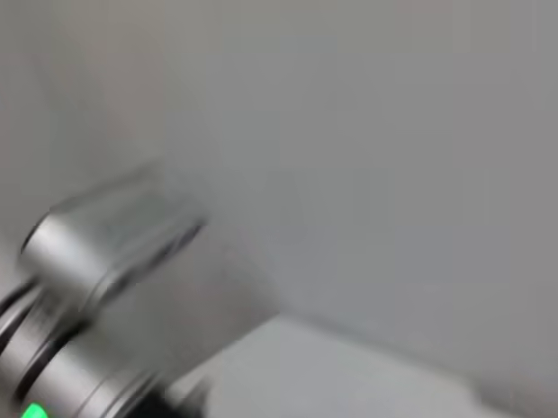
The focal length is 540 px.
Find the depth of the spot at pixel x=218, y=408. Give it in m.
0.673 meters
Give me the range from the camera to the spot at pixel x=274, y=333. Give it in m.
0.805 meters
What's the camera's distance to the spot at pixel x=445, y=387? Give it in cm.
55.4 centimeters
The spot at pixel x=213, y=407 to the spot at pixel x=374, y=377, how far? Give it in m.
0.207 meters
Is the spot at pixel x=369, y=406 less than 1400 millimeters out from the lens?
Yes
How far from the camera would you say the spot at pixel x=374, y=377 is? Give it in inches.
24.1 inches
